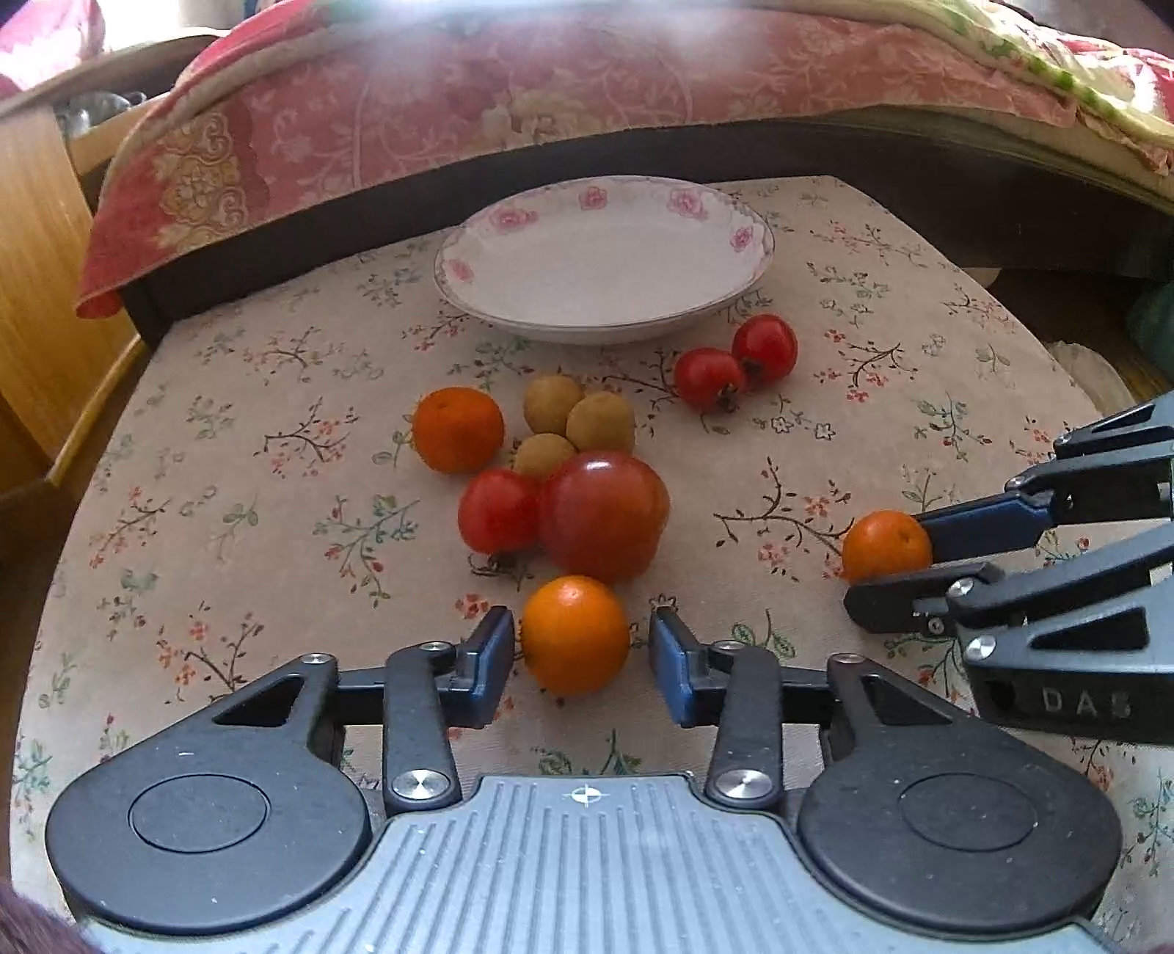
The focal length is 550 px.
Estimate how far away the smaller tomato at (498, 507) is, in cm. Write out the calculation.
True span ≈ 2.8 cm
Opposite edges: (497, 553), (499, 468)
Span in pixels = √((499 - 497)² + (553 - 468)²) = 85 px
Distance from the camera = focal length · true span / span in pixels = 550 · 2.8 / 85 = 18.1 cm
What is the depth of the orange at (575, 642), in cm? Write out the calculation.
True span ≈ 3.3 cm
Opposite edges: (567, 576), (581, 693)
Span in pixels = √((581 - 567)² + (693 - 576)²) = 118 px
Distance from the camera = focal length · true span / span in pixels = 550 · 3.3 / 118 = 15.4 cm
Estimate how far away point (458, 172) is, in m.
0.338
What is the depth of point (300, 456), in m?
0.234
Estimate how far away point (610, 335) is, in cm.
22.6
